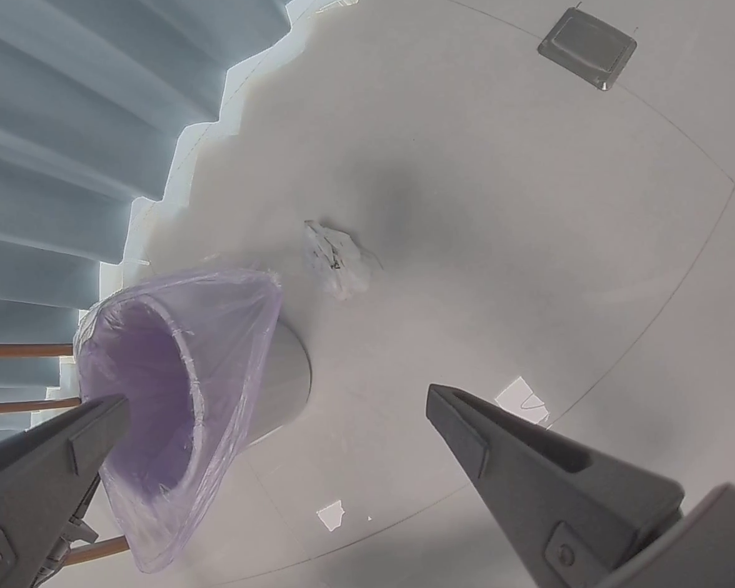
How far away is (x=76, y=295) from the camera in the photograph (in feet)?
1.923

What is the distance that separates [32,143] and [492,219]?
2.265 feet

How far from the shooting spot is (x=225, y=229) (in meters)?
0.537

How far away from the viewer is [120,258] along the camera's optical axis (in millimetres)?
610

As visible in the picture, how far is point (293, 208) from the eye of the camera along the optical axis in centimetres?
49.2

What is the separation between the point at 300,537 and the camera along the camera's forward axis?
45.2 centimetres

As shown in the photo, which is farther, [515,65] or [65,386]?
[65,386]

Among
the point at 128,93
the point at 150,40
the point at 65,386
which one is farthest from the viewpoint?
the point at 65,386

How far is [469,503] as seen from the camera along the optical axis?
0.385 metres

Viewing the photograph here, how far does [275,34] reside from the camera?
0.478 metres

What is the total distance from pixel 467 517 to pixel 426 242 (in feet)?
1.165

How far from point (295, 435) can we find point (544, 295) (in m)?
0.383

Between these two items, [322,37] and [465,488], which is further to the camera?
[322,37]

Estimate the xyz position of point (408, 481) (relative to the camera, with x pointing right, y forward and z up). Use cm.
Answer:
(6.3, 41.2, -24.5)

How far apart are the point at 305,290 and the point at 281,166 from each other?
216 mm

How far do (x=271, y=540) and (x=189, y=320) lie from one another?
0.443 m

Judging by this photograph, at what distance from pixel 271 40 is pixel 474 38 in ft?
1.232

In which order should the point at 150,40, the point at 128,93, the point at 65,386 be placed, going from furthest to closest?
the point at 65,386 > the point at 128,93 > the point at 150,40

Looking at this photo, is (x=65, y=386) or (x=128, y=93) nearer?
(x=128, y=93)

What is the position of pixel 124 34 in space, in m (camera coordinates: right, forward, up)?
(-0.352, 0.299, 0.393)

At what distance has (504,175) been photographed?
39.4cm

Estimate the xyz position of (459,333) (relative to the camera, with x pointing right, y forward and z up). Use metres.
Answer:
(0.113, 0.407, -0.049)

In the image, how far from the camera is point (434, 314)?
0.418m
